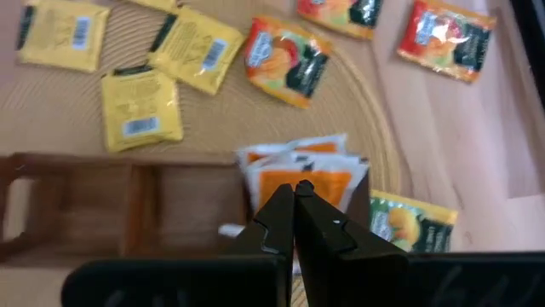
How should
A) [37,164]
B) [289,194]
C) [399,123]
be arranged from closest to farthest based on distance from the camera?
[289,194]
[37,164]
[399,123]

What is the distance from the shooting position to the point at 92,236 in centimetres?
22.1

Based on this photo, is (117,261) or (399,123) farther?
(399,123)

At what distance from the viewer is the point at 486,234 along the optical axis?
0.227 meters

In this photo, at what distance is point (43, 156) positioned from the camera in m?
0.198

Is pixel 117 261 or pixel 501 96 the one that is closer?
pixel 117 261

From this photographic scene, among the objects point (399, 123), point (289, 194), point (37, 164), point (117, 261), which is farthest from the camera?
point (399, 123)

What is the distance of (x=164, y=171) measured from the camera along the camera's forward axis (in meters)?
0.231

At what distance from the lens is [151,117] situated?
23.8cm

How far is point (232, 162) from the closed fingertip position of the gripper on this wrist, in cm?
13.0

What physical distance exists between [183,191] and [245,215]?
55mm

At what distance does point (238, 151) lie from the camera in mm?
238

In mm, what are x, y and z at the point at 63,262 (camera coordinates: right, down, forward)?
(-146, 78, 194)

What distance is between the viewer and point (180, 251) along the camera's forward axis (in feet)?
0.721

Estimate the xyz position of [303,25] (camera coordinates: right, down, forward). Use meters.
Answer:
(0.031, -0.116, 0.254)

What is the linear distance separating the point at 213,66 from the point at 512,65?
0.267 metres

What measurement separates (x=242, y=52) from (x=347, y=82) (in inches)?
3.85

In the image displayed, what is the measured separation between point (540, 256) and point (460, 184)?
23.5cm

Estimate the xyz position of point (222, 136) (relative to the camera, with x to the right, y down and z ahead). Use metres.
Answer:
(-0.041, -0.013, 0.242)

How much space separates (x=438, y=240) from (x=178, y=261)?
0.807 feet

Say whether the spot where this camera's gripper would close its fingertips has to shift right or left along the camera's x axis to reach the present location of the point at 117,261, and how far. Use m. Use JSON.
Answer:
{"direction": "left", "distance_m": 0.030}

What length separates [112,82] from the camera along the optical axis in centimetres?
24.6

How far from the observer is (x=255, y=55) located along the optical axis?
239 millimetres

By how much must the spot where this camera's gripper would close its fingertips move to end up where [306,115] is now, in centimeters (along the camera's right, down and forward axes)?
(2.2, -5.0, 13.4)

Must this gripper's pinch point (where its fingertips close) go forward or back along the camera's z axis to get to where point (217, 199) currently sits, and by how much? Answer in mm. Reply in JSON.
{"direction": "forward", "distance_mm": 120}

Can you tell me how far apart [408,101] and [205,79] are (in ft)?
0.588

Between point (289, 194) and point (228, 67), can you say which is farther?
point (228, 67)
